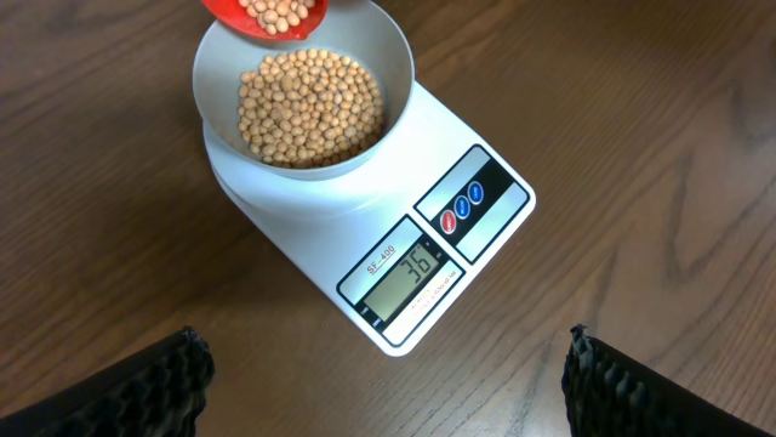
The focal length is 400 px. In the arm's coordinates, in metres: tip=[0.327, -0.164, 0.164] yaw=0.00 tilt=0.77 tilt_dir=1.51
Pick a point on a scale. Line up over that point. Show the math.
Scale: pixel (392, 231)
Going straight down, the gripper lands at: (373, 348)
Offset right in the image ≈ 0.009 m
Offset up in the image ≈ 0.074 m
Image right, in the arm's axes = (cos(yaw), sin(yaw)) = (cos(0.00), sin(0.00)) = (1.000, 0.000)
Image up, in the arm's axes = (-sin(yaw), cos(yaw)) = (0.000, 1.000)
Move = offset right * image right + offset up * image up = 0.009 * (1.000, 0.000) + 0.074 * (0.000, 1.000) = (0.009, 0.074) m
Goal = tip + move = (0.327, -0.164) + (0.009, 0.074) = (0.336, -0.090) m
Distance to move = sqrt(0.009^2 + 0.074^2) = 0.075 m
Already lined up (within 0.02 m)? 0.075 >= 0.02, so no
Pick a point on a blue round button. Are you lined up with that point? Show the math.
Blue round button: pixel (475, 192)
Going straight down, the gripper lands at: (373, 348)
Offset right in the image ≈ 0.067 m
Offset up in the image ≈ 0.104 m
Image right, in the arm's axes = (cos(yaw), sin(yaw)) = (cos(0.00), sin(0.00)) = (1.000, 0.000)
Image up, in the arm's axes = (-sin(yaw), cos(yaw)) = (0.000, 1.000)
Move = offset right * image right + offset up * image up = 0.067 * (1.000, 0.000) + 0.104 * (0.000, 1.000) = (0.067, 0.104) m
Goal = tip + move = (0.327, -0.164) + (0.067, 0.104) = (0.394, -0.060) m
Distance to move = sqrt(0.067^2 + 0.104^2) = 0.124 m
Lined up (within 0.02 m)? 0.124 >= 0.02, so no
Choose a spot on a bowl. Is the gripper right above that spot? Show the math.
Bowl: pixel (359, 32)
Going straight down, the gripper lands at: (373, 348)
Offset right in the image ≈ -0.016 m
Offset up in the image ≈ 0.190 m
Image right, in the arm's axes = (cos(yaw), sin(yaw)) = (cos(0.00), sin(0.00)) = (1.000, 0.000)
Image up, in the arm's axes = (-sin(yaw), cos(yaw)) = (0.000, 1.000)
Move = offset right * image right + offset up * image up = -0.016 * (1.000, 0.000) + 0.190 * (0.000, 1.000) = (-0.016, 0.190) m
Goal = tip + move = (0.327, -0.164) + (-0.016, 0.190) = (0.311, 0.026) m
Distance to move = sqrt((-0.016)^2 + 0.190^2) = 0.191 m
Lined up (within 0.02 m)? 0.191 >= 0.02, so no
